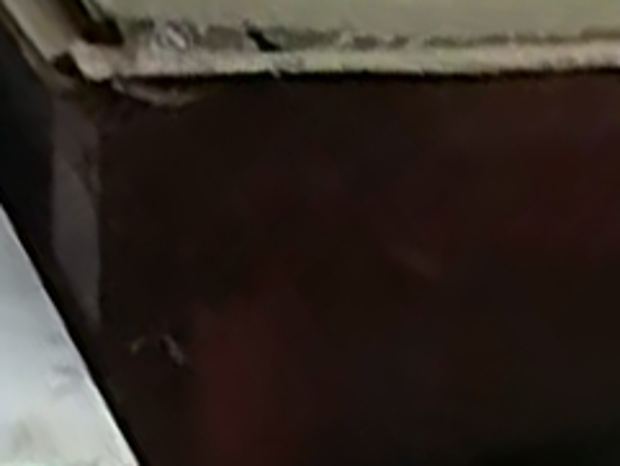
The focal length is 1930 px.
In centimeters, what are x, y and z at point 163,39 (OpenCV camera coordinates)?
(-3.7, -4.9, 49.7)

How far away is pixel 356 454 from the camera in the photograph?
102.1 centimetres

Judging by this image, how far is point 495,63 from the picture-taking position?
0.531 m

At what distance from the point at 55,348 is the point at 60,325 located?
0.018 m

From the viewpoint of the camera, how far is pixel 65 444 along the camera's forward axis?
505 mm

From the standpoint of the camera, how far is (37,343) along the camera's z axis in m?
0.547

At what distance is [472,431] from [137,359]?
1.740 feet

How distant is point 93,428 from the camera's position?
511 mm

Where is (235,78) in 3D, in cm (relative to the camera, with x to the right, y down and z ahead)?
(-1.9, -4.0, 50.0)

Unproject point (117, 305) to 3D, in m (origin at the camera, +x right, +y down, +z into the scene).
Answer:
(-0.053, 0.020, 0.546)

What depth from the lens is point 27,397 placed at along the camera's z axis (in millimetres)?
523

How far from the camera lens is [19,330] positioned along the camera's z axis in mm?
554

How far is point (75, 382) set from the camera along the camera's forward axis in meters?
0.528

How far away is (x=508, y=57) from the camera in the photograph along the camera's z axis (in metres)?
0.535
